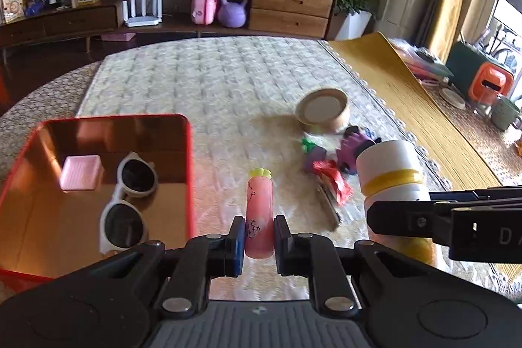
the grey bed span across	Not in frame
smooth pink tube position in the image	259,206
